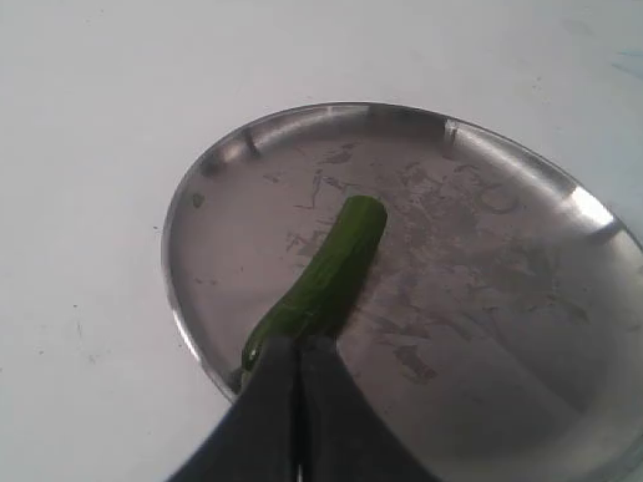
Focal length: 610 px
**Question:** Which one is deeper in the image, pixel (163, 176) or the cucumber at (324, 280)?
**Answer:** pixel (163, 176)

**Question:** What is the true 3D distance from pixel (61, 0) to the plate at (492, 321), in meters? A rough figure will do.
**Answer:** 0.40 m

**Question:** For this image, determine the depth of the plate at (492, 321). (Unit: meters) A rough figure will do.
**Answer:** 0.30 m

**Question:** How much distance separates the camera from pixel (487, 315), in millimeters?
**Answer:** 305 mm

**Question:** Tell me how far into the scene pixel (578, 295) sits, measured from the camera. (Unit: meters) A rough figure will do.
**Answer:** 0.32 m

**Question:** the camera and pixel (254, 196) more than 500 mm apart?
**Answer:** no

